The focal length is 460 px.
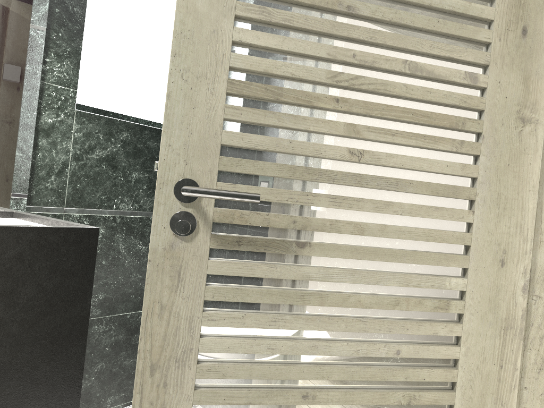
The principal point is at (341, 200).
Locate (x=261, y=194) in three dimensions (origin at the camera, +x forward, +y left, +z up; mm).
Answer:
(1192, 205, 16)

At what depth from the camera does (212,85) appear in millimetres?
1159

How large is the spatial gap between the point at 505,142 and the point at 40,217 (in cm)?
177

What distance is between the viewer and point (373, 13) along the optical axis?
126cm

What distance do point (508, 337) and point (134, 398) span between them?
1.03m

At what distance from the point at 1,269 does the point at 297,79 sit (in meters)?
1.11

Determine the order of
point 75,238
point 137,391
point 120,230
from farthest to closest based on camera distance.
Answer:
point 120,230 > point 75,238 > point 137,391

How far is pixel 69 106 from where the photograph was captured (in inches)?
85.3

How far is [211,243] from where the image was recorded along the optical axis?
1164mm

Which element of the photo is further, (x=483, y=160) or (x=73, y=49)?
(x=73, y=49)

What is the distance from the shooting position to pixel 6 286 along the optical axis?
146 cm

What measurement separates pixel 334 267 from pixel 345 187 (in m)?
0.22

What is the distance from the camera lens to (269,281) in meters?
1.22

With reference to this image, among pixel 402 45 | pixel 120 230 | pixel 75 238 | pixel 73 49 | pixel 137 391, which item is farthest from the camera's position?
pixel 120 230

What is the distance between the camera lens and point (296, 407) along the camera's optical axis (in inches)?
49.0

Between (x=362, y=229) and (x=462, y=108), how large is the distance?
46cm

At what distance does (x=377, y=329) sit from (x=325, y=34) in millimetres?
809

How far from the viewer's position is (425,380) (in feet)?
4.30

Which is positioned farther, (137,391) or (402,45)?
(402,45)

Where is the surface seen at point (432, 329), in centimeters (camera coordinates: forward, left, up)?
(131, -26, -36)

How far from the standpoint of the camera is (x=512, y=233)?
1.37m

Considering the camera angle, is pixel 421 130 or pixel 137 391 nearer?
pixel 137 391

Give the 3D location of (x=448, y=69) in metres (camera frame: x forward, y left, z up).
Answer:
(1.31, -0.30, 0.37)
